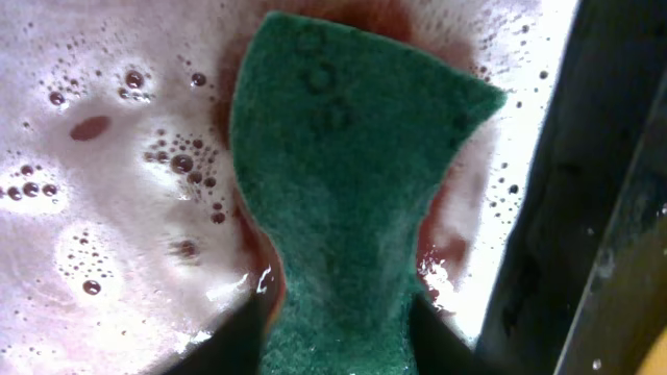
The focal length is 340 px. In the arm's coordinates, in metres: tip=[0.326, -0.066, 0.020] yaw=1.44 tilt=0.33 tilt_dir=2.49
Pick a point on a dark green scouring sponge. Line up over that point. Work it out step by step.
Dark green scouring sponge: at (357, 115)
Going straight down, the gripper lands at: (333, 308)
Gap right in the image ≈ 0.004 m
Gap up in the image ≈ 0.053 m
Image right, in the arm's axes = (cos(yaw), sin(yaw)) = (cos(1.44), sin(1.44)) = (0.130, 0.991)
Image up, in the arm's axes = (-sin(yaw), cos(yaw)) = (-0.991, 0.130)
Move = gap right × image right + gap up × image up = 0.004 × (0.130, 0.991) + 0.053 × (-0.991, 0.130) = (-0.052, 0.011) m
Target = tip + move = (0.326, -0.066) + (-0.052, 0.011) = (0.274, -0.055) m
Length of the move = √((-0.052)² + 0.011²) = 0.053 m
Lined up before moving (within 0.02 m)? 0.053 ≥ 0.02, so no
